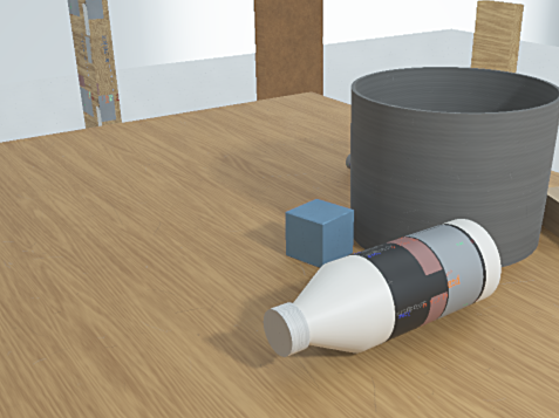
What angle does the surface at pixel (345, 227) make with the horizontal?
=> about 90 degrees
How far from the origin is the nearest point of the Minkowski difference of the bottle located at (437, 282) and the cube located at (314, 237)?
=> about 6.9cm
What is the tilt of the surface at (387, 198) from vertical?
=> about 1 degree
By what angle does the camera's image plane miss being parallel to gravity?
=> about 22 degrees
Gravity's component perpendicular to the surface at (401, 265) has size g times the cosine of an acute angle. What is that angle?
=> about 31 degrees
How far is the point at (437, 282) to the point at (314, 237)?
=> about 13.6cm
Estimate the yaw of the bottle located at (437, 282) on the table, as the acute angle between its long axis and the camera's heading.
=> about 55 degrees
